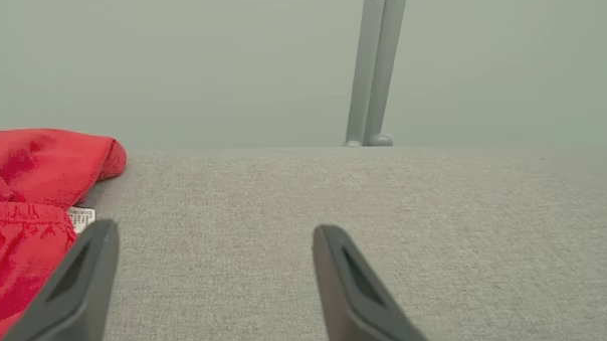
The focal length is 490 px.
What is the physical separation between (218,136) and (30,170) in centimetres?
47.5

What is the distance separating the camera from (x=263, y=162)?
17.46 inches

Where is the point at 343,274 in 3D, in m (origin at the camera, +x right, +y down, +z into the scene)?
(0.007, 0.018, 0.089)

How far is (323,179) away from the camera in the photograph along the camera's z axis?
41.5cm

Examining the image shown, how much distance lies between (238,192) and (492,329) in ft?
0.638

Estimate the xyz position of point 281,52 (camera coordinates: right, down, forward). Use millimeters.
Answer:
(-33, -170, 739)

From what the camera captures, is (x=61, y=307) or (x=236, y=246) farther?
(x=236, y=246)

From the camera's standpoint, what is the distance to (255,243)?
1.041ft

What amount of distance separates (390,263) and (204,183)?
0.159 metres

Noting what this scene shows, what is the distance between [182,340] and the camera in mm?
239

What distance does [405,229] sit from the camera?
35.0cm

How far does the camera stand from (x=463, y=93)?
2.794 feet

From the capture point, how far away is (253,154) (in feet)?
1.534

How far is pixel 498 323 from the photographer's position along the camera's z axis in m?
0.278

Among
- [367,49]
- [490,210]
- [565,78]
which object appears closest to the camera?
[490,210]

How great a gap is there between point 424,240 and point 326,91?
47.5 centimetres

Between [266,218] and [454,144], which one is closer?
[266,218]

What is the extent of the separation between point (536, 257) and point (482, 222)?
42 millimetres

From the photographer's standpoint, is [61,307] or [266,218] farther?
[266,218]

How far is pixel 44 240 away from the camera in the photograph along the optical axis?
239 millimetres

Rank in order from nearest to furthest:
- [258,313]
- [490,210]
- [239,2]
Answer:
[258,313]
[490,210]
[239,2]

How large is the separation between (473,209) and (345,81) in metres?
0.433

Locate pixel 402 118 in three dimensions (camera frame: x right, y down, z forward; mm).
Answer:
(154, -82, 849)
